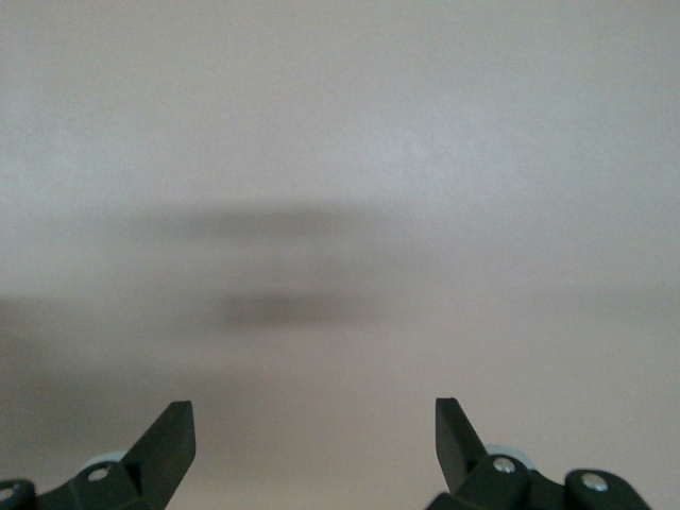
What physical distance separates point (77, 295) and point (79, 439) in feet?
0.569

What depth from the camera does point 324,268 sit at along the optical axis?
0.420 metres

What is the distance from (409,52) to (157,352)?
401 mm

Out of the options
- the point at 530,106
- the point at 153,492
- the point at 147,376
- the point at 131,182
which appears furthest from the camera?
the point at 147,376

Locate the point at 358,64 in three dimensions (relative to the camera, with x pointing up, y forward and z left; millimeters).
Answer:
(180, 383, -15)

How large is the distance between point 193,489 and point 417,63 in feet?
1.709

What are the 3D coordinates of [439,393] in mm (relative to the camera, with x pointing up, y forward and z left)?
(-146, 437, -103)

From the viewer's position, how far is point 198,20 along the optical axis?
38.5 centimetres

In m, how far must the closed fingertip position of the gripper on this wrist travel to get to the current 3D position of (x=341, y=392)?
0.293

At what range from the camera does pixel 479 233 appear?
0.404 m

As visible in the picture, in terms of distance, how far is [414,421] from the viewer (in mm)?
444

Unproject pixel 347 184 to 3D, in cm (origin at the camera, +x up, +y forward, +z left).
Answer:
(7.1, 40.3, -0.5)

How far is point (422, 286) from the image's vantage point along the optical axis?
417 millimetres

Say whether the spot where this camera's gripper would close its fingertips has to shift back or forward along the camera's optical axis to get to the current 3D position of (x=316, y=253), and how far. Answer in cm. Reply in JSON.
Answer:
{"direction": "forward", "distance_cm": 25.4}

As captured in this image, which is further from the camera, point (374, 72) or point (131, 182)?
point (131, 182)

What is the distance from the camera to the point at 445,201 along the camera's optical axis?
0.401 meters

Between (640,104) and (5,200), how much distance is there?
0.634 meters

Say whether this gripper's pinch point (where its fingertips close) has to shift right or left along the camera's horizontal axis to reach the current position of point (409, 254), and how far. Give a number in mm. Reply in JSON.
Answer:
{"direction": "right", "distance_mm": 78}

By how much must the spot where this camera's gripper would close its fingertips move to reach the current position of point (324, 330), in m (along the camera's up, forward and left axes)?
(-0.018, 0.268, 0.008)

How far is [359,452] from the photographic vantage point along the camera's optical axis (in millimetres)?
454

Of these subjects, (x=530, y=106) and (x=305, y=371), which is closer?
(x=530, y=106)

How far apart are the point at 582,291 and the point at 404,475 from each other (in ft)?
0.901

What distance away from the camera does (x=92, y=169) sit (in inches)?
16.39

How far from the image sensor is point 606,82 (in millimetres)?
373

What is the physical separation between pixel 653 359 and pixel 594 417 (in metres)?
0.084

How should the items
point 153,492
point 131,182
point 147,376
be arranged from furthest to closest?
point 147,376 > point 131,182 > point 153,492
